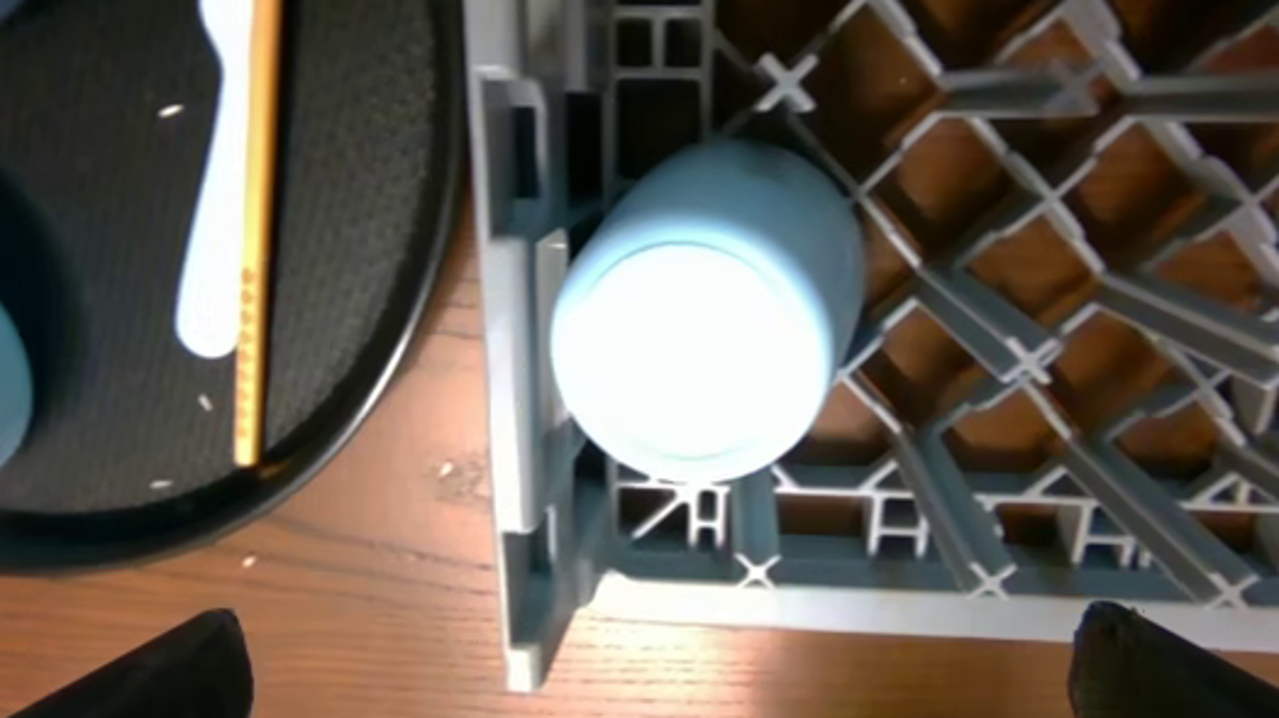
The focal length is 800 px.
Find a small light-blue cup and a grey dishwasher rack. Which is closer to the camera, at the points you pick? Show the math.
Small light-blue cup: pixel (691, 308), depth: about 14.8 cm
Grey dishwasher rack: pixel (994, 558), depth: about 18.0 cm
Comparison: 14.8 < 18.0
Answer: small light-blue cup
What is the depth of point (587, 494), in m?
0.255
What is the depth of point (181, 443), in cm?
28.3
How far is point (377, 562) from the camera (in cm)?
30.0
